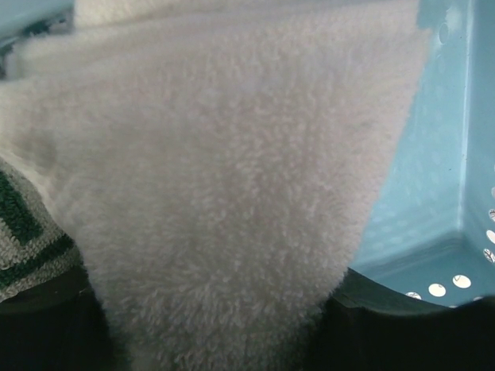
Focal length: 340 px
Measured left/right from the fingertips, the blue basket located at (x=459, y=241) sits 156 mm to the right.
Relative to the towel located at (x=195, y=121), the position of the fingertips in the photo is lower.
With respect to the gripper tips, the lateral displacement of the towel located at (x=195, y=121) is 3 mm to the left.
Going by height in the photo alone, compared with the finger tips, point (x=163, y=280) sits lower.
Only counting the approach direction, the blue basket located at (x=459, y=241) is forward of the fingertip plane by 32 mm.
